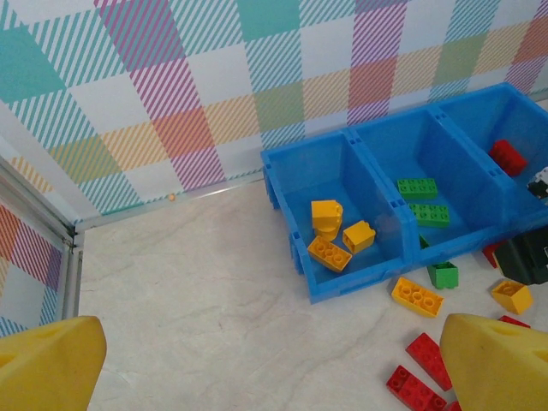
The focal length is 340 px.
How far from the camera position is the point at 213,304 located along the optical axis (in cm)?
52.3

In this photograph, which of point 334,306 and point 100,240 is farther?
point 100,240

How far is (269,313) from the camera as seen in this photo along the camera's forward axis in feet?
1.657

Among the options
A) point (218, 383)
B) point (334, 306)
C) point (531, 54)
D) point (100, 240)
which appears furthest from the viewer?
point (531, 54)

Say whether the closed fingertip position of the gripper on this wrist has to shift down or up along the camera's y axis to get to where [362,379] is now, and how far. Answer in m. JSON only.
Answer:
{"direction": "down", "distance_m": 0.192}

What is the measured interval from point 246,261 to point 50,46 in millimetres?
408

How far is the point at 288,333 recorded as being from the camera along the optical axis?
48.5cm

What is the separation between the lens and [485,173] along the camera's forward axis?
0.478m

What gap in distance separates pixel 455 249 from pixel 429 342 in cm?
13.8

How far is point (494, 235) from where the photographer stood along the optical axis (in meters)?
0.477

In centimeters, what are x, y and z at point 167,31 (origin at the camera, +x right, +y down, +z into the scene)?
(-13.9, -23.9, 45.4)

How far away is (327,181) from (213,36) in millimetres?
314

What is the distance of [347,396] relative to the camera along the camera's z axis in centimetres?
42.9

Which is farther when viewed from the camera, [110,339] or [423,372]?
[110,339]

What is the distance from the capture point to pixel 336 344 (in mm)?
468

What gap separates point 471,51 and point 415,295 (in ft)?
1.542

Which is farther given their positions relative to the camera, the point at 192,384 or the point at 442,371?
the point at 192,384

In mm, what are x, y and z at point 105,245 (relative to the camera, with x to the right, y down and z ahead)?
(-300, 71, 614)

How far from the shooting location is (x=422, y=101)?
0.681 m

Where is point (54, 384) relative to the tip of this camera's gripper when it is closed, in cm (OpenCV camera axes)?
(-4.8, 0.4, -2.0)

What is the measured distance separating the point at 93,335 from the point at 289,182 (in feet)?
1.757

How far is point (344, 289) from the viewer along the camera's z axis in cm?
47.8

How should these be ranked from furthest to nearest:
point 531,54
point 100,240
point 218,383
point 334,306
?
point 531,54 → point 100,240 → point 334,306 → point 218,383

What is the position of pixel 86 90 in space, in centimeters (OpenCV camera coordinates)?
(-26.5, -16.9, 48.5)

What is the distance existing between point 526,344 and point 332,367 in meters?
0.425

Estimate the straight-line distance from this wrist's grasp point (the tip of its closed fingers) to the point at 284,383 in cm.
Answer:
40.7

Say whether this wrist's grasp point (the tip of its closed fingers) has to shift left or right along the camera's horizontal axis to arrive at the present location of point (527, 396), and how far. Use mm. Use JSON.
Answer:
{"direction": "right", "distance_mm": 49}
